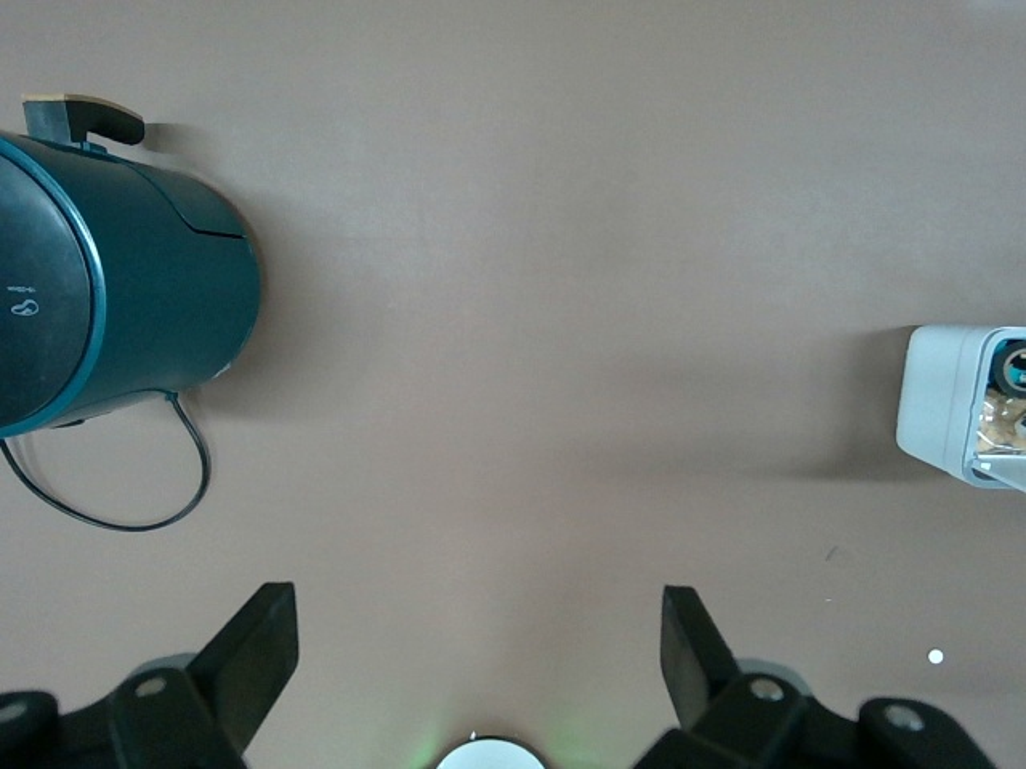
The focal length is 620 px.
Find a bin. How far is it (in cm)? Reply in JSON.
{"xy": [945, 409], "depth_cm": 59.5}
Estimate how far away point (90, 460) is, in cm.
69.5
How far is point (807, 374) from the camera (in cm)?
67.6
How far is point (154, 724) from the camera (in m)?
0.094
